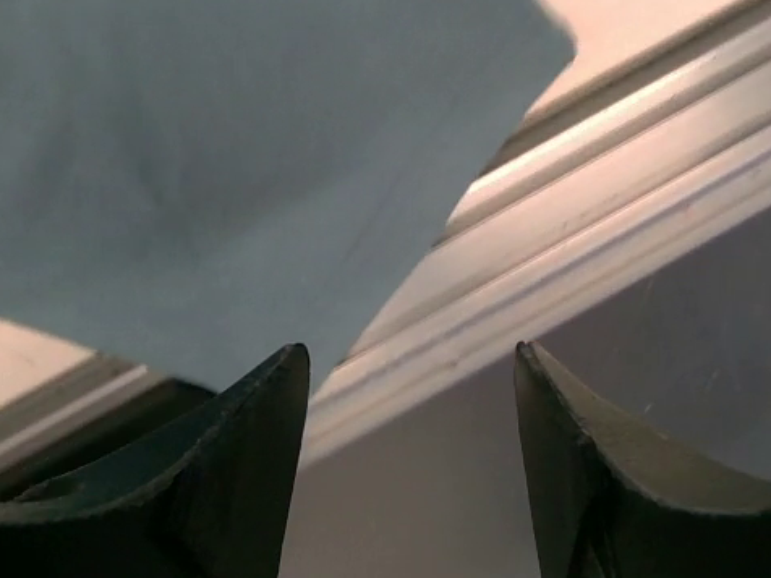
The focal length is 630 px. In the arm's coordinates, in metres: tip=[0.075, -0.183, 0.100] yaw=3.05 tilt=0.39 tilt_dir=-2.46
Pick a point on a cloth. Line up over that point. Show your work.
Cloth: pixel (222, 75)
Where the gripper would land: (348, 174)
Gap right in the picture: about -0.036 m
Gap up in the picture: about 0.039 m
Picture right, in the arm's axes = (cos(yaw), sin(yaw)) = (cos(3.05), sin(3.05)) = (-0.996, 0.091)
Picture up, in the arm's axes = (-sin(yaw), cos(yaw)) = (-0.091, -0.996)
Move = gap right * picture right + gap up * picture up = -0.036 * (-0.996, 0.091) + 0.039 * (-0.091, -0.996) = (0.032, -0.042) m
Goal = tip + move = (0.075, -0.183) + (0.032, -0.042) = (0.107, -0.225) m
Length of the move = sqrt(0.032^2 + (-0.042)^2) = 0.053 m
Lined up before moving (within 0.02 m)? 0.053 >= 0.02, so no
